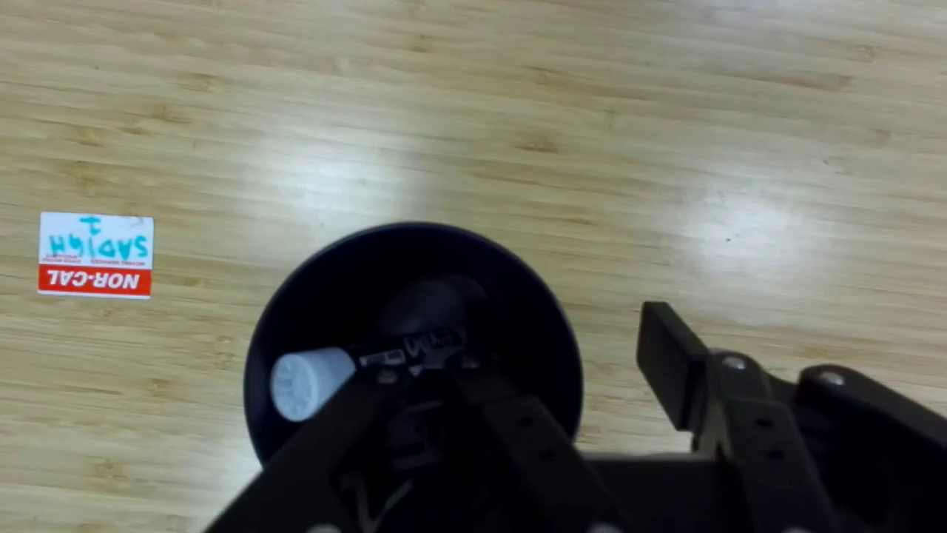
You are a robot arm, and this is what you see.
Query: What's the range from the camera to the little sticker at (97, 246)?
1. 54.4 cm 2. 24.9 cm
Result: 2
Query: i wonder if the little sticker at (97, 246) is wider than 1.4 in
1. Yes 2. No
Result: 1
